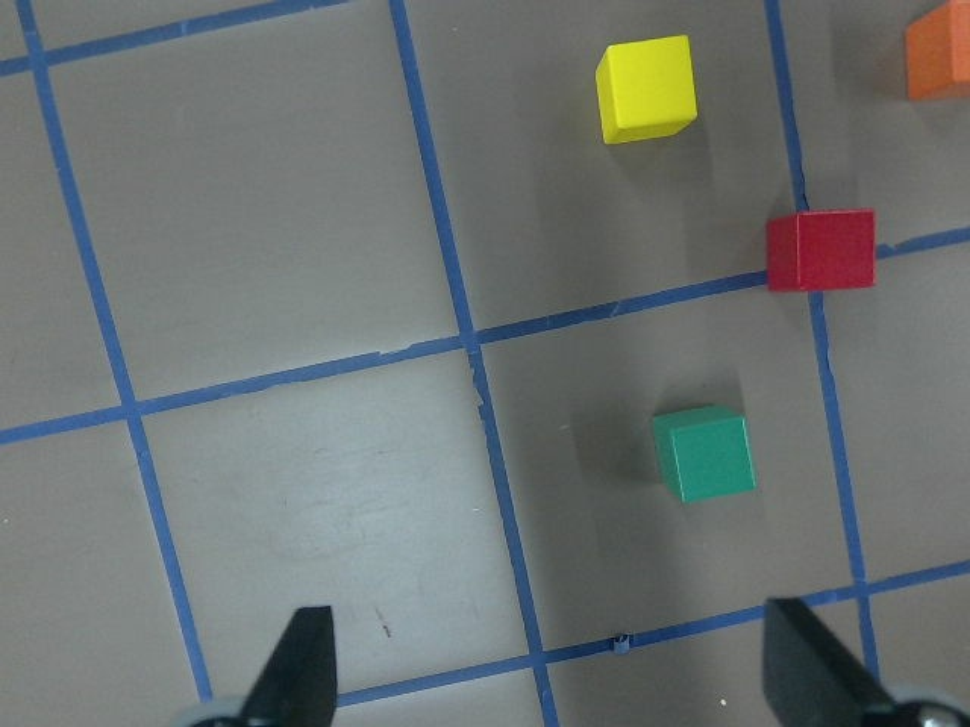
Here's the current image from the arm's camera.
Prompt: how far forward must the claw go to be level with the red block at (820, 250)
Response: Estimated 29.0 cm.

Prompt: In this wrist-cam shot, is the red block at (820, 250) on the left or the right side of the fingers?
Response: right

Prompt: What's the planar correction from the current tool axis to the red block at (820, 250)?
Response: It's 19.5 cm to the right and 10.0 cm up in the gripper's frame.

